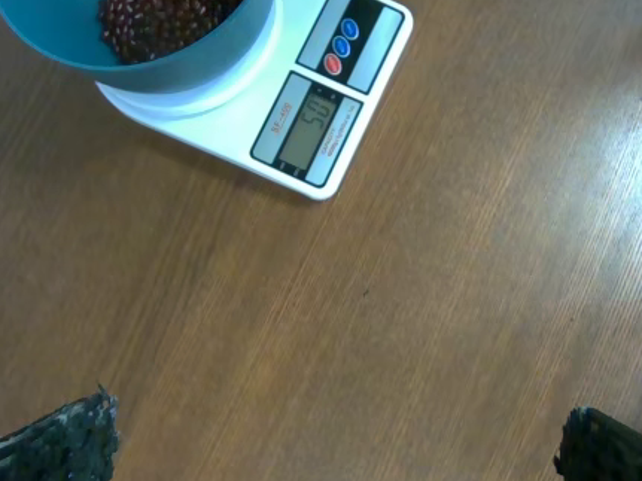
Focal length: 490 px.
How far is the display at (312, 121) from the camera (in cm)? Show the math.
Physical size ≈ 5.1 cm
Edge pixels: (292, 164), (324, 98)
Size in the image = sqrt((324 - 292)^2 + (164 - 98)^2) = 73 px
Distance from the camera = focal length * physical size / size in the image = 490 * 5.1 / 73 = 34.2 cm
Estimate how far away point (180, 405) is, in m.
0.324
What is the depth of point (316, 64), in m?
0.335
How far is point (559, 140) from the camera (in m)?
0.335
